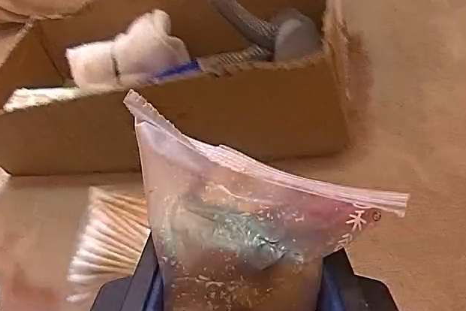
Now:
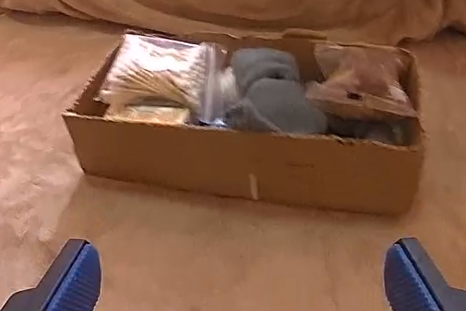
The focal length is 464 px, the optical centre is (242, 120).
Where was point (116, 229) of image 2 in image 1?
[32, 228]
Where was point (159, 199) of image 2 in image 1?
[74, 186]
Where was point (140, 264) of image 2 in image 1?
[53, 262]
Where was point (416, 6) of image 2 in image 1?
out of view
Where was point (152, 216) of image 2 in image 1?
[66, 207]
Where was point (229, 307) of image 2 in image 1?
hidden
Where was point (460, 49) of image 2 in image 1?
out of view
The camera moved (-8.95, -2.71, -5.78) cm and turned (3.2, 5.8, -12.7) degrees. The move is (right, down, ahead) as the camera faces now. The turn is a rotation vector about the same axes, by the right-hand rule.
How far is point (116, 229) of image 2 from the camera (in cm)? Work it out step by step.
Match in image 1: (32, 228)
Lens distortion: too large to triangulate
Depth ≈ 31.9 cm
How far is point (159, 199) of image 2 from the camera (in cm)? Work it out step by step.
Match in image 1: (74, 186)
Lens distortion: too large to triangulate
Depth ≈ 33.9 cm
